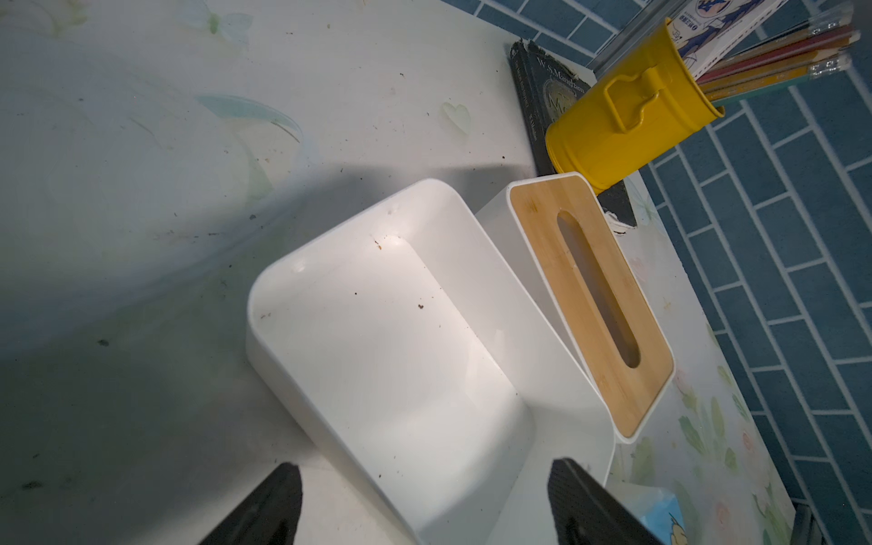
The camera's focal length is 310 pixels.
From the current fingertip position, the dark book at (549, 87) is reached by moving 0.153 metres right, 0.128 metres up and 0.380 metres forward.
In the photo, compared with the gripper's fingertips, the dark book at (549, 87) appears higher.
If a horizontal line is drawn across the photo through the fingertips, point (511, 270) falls above it.
